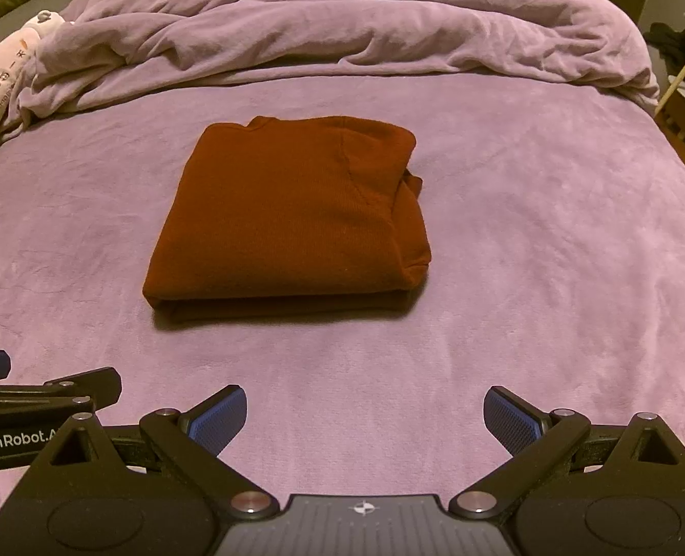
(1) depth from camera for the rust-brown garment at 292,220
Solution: 29.7 centimeters.
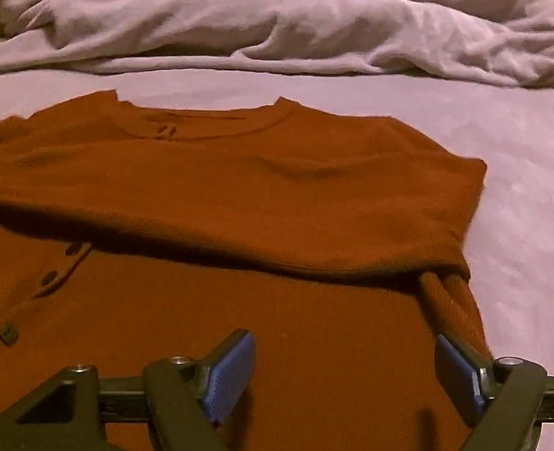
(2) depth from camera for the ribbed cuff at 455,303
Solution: 20.3 centimeters.
